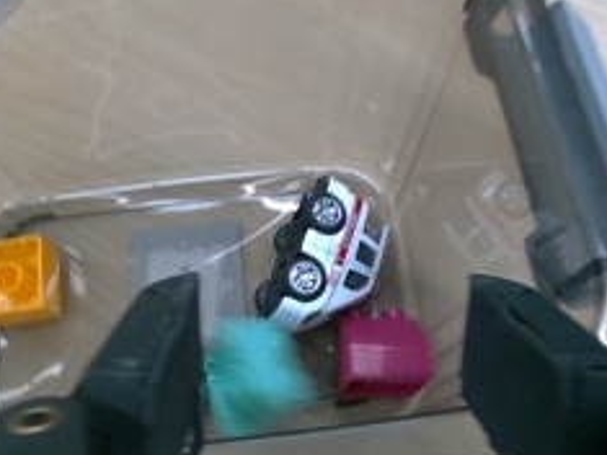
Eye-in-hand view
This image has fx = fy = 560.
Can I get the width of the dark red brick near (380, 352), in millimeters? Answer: The physical width of the dark red brick near (380, 352) comes out to 34 millimeters.
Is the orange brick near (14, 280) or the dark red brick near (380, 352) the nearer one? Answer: Between the orange brick near (14, 280) and the dark red brick near (380, 352), the one more in the foreground is the dark red brick.
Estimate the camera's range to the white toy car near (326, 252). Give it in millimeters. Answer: The distance between the lens and the white toy car near (326, 252) is 212 millimeters.
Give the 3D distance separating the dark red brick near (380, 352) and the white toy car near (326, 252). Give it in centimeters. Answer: The dark red brick near (380, 352) and the white toy car near (326, 252) are 4.2 centimeters apart.
